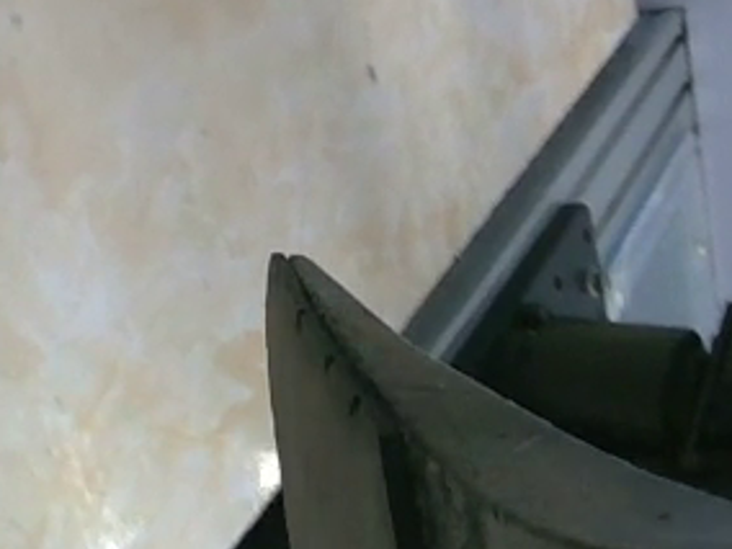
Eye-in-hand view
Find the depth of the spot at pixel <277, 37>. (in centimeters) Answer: About 31.2 centimeters.
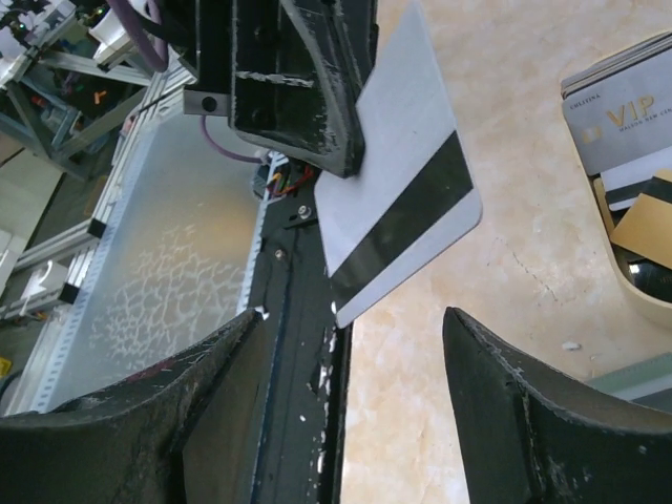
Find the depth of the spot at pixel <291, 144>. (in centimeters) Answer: About 15.4 centimeters.
